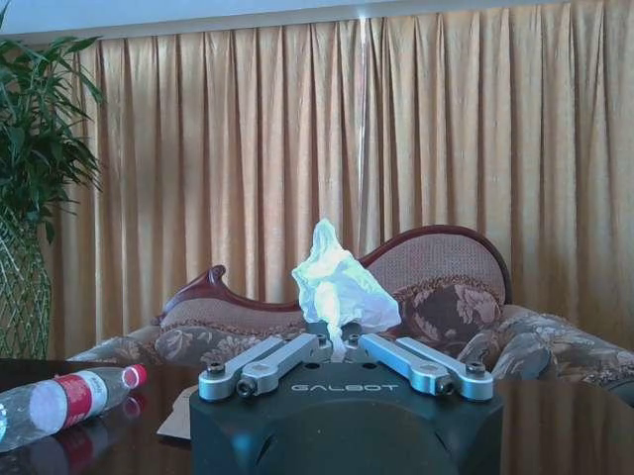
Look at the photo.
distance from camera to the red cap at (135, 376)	1.9 feet
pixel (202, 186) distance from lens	8.2 feet
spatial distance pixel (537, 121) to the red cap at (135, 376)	8.1 feet
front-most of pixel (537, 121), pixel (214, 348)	pixel (214, 348)
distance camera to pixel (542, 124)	7.4 feet
